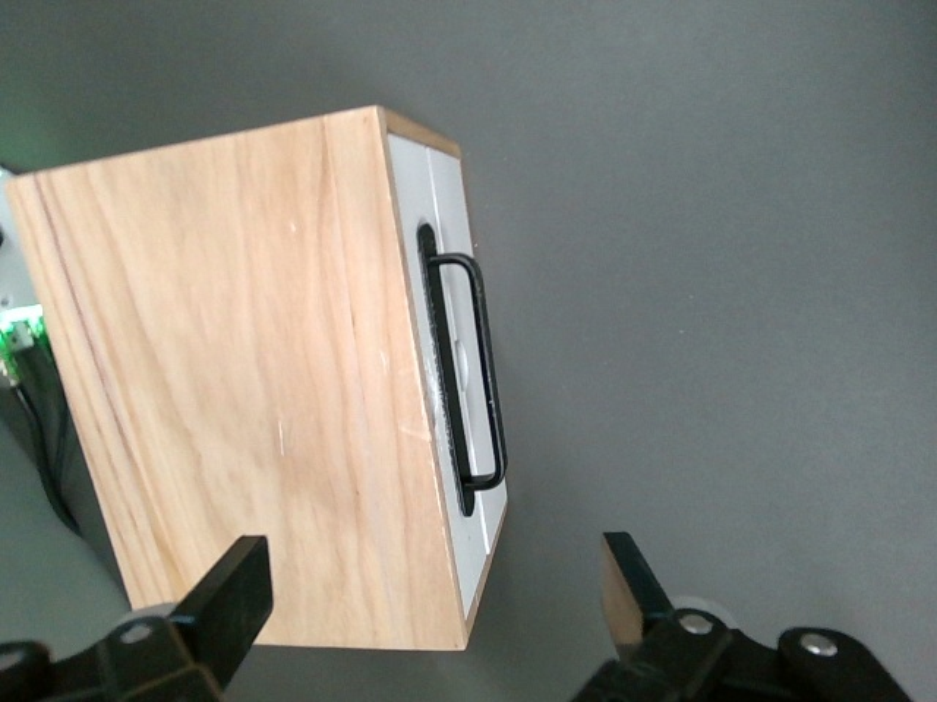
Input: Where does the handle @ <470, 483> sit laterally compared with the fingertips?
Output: right by 0.008 metres
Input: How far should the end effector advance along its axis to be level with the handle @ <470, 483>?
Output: 0.232 metres
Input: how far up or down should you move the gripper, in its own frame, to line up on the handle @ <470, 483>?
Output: down by 0.047 metres
